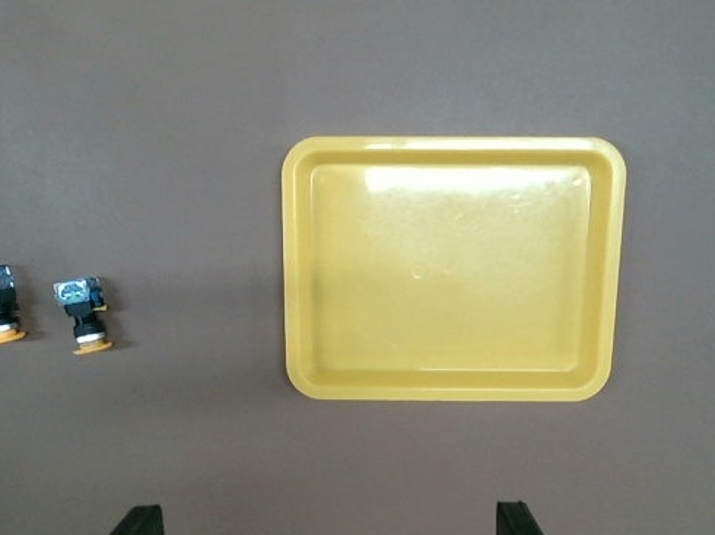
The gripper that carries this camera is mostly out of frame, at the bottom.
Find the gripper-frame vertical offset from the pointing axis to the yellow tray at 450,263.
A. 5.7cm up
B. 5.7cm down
A. 5.7cm up
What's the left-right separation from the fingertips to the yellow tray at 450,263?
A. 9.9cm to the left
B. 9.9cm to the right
B. 9.9cm to the right
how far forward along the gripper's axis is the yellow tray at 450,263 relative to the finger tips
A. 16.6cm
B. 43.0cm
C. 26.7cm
B. 43.0cm
